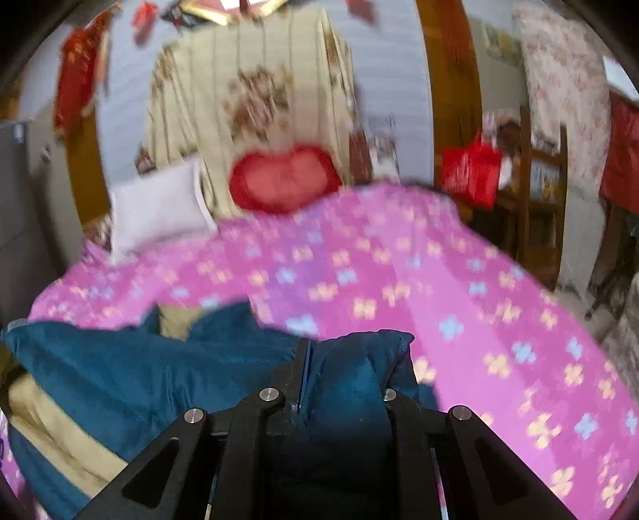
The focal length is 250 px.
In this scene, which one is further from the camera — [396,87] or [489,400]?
[396,87]

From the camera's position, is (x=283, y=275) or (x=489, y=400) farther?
(x=283, y=275)

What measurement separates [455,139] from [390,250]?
100.6 centimetres

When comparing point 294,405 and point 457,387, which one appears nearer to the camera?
point 294,405

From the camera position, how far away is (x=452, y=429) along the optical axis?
6.0cm

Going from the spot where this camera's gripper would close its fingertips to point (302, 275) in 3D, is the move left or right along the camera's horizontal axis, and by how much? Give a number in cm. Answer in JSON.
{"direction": "left", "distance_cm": 3.7}

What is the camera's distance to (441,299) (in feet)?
1.154

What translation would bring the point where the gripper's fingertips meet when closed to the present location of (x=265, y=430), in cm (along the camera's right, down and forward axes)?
(-1.9, 1.0, -6.2)

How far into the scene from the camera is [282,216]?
0.872 meters

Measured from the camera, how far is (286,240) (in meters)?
0.603

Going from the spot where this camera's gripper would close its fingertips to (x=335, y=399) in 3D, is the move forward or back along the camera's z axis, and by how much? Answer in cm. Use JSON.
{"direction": "back", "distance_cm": 4.9}

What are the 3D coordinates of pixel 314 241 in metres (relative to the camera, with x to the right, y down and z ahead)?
(-0.018, -0.103, 0.588)

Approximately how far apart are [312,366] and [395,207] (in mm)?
707

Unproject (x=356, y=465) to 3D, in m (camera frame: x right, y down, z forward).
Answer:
(0.010, 0.055, 0.059)

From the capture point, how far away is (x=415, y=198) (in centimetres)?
75.8

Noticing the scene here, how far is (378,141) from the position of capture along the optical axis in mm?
1016

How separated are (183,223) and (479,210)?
119.0 cm

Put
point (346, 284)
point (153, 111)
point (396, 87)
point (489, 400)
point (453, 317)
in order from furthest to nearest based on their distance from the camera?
point (396, 87)
point (153, 111)
point (346, 284)
point (453, 317)
point (489, 400)

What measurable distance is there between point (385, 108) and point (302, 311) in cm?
108.8

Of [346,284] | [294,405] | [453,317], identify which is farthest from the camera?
[346,284]

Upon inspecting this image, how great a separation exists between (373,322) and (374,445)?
271 millimetres

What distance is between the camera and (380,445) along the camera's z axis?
0.063 metres

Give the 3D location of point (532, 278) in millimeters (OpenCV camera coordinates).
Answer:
(434, -11, 370)

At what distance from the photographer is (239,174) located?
927 mm

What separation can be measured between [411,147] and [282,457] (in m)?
1.312

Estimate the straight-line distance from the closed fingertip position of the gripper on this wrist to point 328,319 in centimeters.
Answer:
21.6

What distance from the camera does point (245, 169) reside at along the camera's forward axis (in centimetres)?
92.5
